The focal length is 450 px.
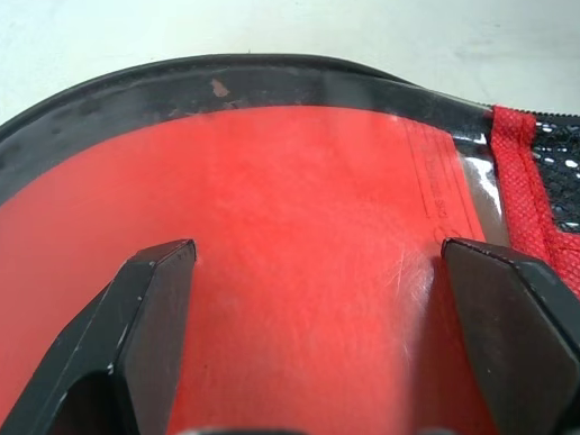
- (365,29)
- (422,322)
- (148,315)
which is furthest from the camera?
(365,29)

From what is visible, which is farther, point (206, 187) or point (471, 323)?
point (206, 187)

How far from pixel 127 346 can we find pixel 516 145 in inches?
4.36

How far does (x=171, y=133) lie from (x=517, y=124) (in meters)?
0.098

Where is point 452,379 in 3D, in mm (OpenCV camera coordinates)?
(33, 33, 90)

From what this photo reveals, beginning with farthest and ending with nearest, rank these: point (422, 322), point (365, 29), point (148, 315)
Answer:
point (365, 29)
point (422, 322)
point (148, 315)

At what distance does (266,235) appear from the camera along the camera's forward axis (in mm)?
114

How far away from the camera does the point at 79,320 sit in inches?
2.59

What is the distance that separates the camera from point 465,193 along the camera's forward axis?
117 mm

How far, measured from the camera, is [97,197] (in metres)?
0.121

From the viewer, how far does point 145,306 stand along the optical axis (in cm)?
7.0

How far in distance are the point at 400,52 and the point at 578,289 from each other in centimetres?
10.1

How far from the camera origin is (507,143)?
0.403 feet

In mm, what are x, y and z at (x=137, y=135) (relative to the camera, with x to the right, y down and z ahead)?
(-45, -24, 131)

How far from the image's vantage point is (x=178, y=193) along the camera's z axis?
0.122m

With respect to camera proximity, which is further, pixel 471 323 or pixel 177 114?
pixel 177 114

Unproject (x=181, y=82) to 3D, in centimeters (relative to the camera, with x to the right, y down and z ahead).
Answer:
(-3.4, -4.2, 13.7)

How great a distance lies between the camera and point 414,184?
0.392 feet

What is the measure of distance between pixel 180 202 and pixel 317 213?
1.46 inches

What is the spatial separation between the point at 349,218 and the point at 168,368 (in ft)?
0.194

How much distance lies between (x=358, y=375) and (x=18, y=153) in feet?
0.357

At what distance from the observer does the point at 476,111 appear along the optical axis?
0.128 metres
